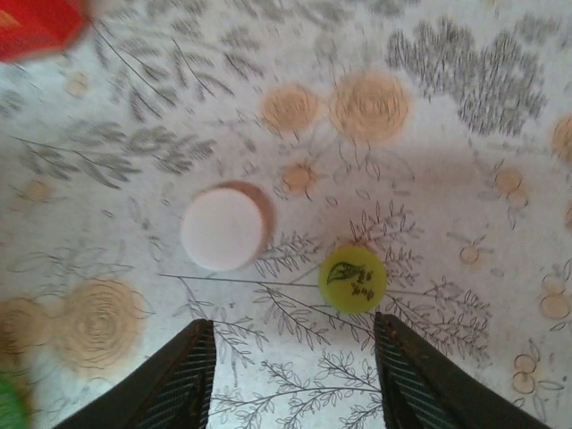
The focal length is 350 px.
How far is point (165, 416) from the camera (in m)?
0.062
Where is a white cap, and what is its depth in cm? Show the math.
Pixel: (224, 229)
Edge pixels: (180, 229), (264, 229)
Span in pixels = 264 - 180 = 84 px
Real span ≈ 3.9 cm
Distance = focal length × real span / span in pixels = 350 × 3.9 / 84 = 16.2 cm
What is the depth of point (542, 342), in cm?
15.3
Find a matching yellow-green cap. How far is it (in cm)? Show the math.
Pixel: (353, 280)
Edge pixels: (319, 275), (386, 282)
Span in pixels = √((386 - 319)² + (282 - 275)²) = 67 px
Real span ≈ 2.9 cm
Distance = focal length × real span / span in pixels = 350 × 2.9 / 67 = 15.1 cm
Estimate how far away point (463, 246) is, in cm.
16.3
